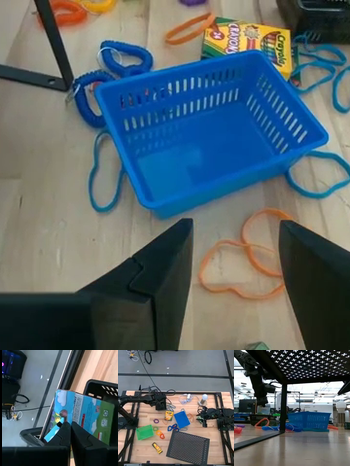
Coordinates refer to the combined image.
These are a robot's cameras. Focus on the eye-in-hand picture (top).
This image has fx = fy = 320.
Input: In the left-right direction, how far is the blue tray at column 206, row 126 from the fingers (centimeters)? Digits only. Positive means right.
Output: -1.6
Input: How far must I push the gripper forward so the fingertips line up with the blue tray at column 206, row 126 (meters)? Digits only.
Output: 0.206
